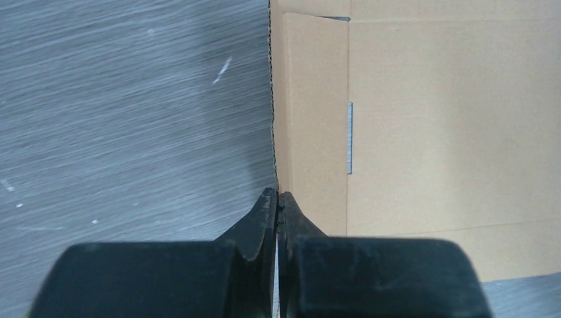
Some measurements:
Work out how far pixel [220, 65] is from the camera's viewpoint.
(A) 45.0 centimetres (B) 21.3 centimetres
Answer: B
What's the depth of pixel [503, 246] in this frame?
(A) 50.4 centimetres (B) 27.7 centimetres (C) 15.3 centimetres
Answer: B
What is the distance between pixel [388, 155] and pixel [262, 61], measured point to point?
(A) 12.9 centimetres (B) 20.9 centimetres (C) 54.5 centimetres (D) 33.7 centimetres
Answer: A
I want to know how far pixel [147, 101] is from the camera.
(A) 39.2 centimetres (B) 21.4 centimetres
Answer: B
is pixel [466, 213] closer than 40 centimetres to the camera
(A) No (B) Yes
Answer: B
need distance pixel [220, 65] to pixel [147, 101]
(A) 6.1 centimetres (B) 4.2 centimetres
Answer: A
